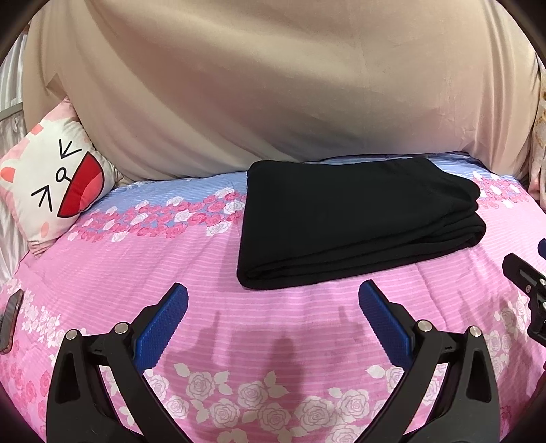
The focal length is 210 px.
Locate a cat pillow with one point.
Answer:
[58,181]

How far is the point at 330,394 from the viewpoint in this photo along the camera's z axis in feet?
0.325

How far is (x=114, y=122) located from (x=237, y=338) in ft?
1.646

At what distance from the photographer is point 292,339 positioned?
0.141 metres

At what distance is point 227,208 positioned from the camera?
321 millimetres

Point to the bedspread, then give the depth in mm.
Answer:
[307,341], 138 mm

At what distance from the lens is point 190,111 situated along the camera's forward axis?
0.324 metres

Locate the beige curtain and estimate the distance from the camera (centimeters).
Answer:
(273, 85), 25.9 centimeters

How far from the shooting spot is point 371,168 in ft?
0.884

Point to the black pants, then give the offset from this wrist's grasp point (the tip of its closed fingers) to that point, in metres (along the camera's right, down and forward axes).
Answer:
(355, 222), offset (0.076, -0.034, 0.049)

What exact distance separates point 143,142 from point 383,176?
18.39 inches

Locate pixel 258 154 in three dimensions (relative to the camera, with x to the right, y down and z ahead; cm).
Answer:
(-2.6, -13.2, 39.5)

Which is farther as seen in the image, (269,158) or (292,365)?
(269,158)

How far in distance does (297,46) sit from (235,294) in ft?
1.048

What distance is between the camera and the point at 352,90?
0.818 feet

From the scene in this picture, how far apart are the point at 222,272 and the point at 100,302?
0.550ft

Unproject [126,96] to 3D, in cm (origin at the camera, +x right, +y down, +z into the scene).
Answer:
(-29.9, -25.7, 29.5)

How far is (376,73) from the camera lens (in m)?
0.224

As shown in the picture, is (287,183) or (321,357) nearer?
(321,357)

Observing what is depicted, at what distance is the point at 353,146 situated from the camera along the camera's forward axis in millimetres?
347

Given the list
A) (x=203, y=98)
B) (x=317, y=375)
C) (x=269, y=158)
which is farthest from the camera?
(x=269, y=158)
